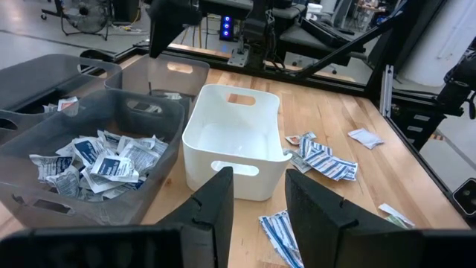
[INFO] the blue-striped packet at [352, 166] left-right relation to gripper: right
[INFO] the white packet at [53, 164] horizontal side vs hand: left
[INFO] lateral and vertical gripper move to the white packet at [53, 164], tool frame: 21.6 cm left; 6.4 cm down
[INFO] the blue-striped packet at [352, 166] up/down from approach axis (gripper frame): 11.3 cm down
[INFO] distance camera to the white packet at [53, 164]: 26.4 cm
